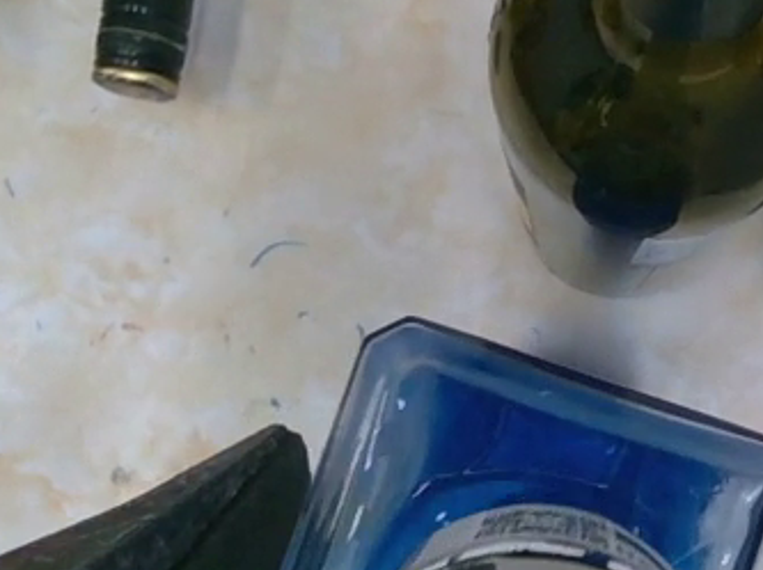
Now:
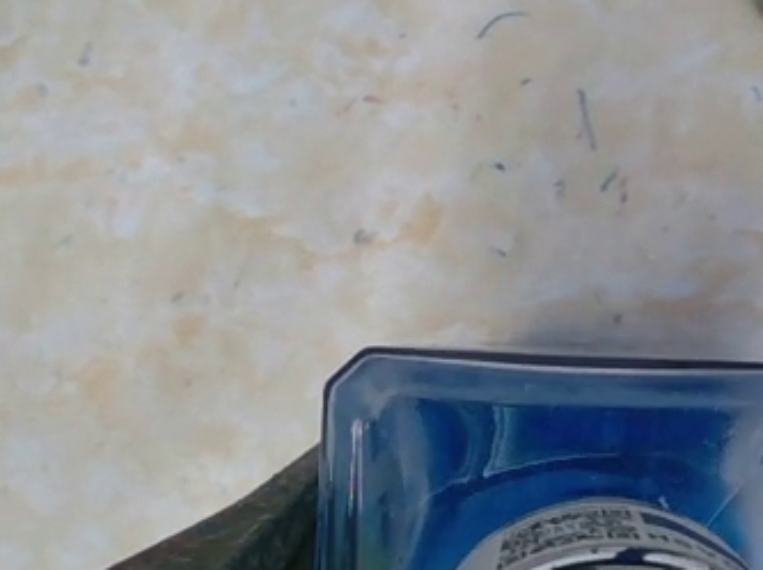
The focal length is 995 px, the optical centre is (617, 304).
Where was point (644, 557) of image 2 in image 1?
moved
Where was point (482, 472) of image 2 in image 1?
moved
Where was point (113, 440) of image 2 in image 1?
out of view
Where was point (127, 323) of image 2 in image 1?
out of view
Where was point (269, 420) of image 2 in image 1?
out of view
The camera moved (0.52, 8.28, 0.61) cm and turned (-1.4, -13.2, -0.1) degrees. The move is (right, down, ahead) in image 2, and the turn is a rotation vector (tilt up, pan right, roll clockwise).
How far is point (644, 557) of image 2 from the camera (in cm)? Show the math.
In image 1: it moved, so can't triangulate
Estimated depth ≈ 10.2 cm
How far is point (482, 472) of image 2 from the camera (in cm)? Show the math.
In image 1: it moved, so can't triangulate
Estimated depth ≈ 12.4 cm
